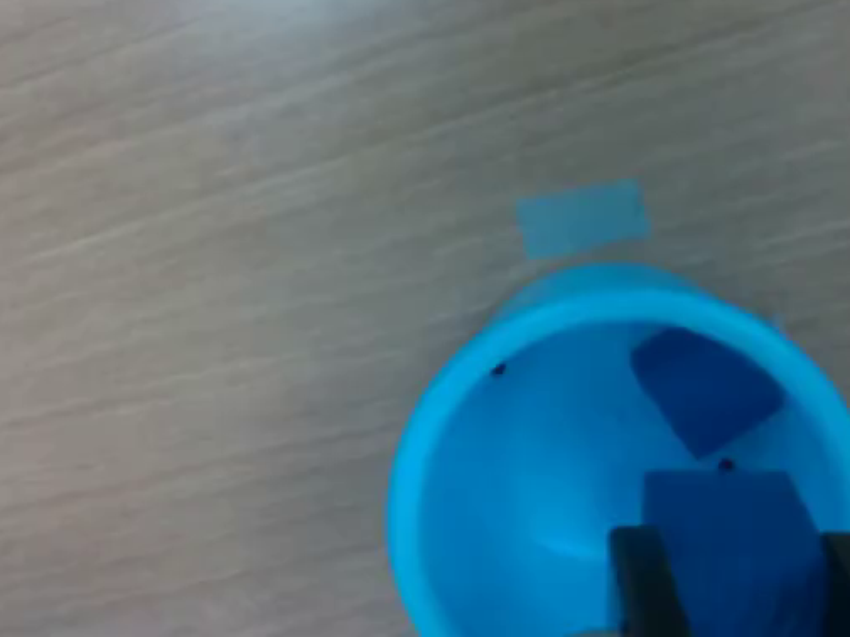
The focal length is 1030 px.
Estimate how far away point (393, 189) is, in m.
0.273
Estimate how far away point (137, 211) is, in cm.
27.6
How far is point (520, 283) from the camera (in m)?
0.278
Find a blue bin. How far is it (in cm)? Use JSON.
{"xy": [533, 438], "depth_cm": 28.0}
